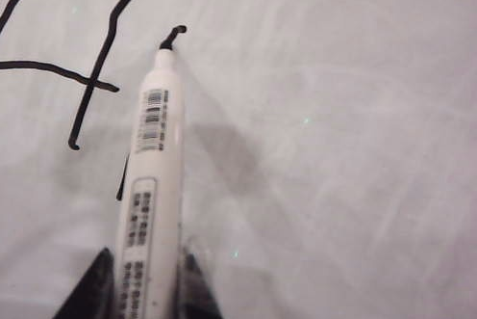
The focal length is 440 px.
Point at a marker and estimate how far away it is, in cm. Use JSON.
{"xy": [148, 250], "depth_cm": 9.3}
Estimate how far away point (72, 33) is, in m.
0.165
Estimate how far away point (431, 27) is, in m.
0.144
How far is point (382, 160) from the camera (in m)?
0.161
